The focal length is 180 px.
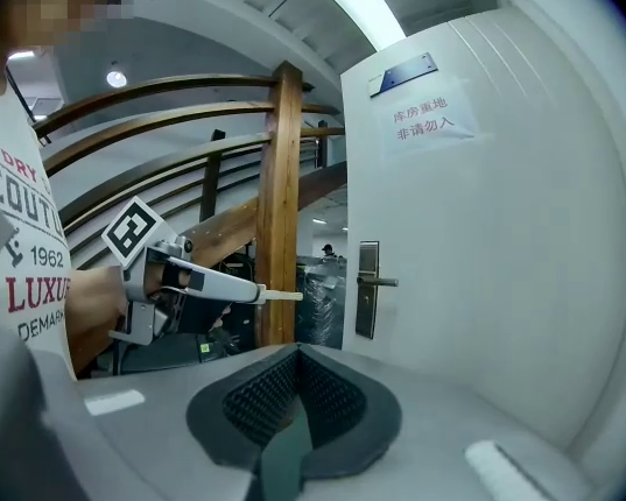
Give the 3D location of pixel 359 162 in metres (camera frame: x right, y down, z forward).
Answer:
(0.183, -0.346, 0.645)

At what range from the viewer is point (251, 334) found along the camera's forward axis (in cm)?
130.8

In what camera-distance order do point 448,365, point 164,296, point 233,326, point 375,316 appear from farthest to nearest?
point 233,326 > point 375,316 > point 448,365 > point 164,296

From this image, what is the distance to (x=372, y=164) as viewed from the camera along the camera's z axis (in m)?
0.60

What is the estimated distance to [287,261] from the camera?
0.86 metres

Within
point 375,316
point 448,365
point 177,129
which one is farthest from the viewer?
point 177,129

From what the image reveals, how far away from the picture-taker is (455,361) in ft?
1.19

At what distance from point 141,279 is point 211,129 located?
8.518ft

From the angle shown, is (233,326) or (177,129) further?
(177,129)

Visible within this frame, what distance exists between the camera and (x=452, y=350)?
37.3 cm

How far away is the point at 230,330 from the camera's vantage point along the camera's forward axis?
1206 millimetres

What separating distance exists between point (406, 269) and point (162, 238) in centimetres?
57.6

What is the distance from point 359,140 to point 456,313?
2.270 ft

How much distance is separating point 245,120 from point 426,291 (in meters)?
2.94

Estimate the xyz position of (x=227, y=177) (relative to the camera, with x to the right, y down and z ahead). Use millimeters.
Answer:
(-1103, -968, 2081)

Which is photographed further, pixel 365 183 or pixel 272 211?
pixel 272 211

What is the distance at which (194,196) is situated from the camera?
69.83 inches

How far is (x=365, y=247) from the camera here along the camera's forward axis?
0.61 meters

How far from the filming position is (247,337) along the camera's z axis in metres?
1.29

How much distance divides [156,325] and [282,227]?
2.375 feet

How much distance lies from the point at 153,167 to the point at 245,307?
3.740ft

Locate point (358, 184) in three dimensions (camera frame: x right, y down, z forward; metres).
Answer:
(0.175, -0.254, 0.649)

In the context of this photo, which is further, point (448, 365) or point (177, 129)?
point (177, 129)
